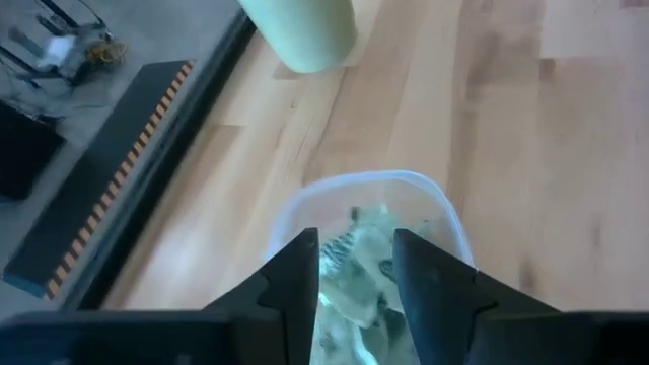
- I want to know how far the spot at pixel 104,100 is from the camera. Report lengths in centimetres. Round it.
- 220 cm
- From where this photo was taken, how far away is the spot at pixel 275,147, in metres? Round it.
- 0.27 m
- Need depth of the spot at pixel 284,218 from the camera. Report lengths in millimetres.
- 232 mm
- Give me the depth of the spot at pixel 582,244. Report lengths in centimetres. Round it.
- 16 cm
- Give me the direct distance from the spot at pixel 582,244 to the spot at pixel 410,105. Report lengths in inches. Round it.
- 5 in
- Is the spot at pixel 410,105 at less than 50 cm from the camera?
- yes
